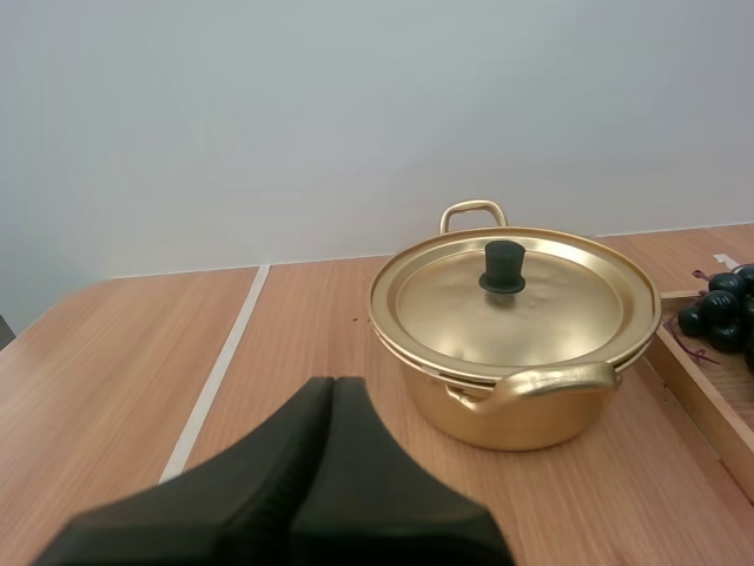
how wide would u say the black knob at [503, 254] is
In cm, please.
I'd estimate 2.0 cm.

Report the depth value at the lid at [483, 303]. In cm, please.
Estimated at 26.2 cm.

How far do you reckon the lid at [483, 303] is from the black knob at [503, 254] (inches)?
roughly 1.2 in

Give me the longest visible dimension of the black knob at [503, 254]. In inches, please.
1.2 in, roughly.

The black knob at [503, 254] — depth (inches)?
It's roughly 10.4 in from the lens.

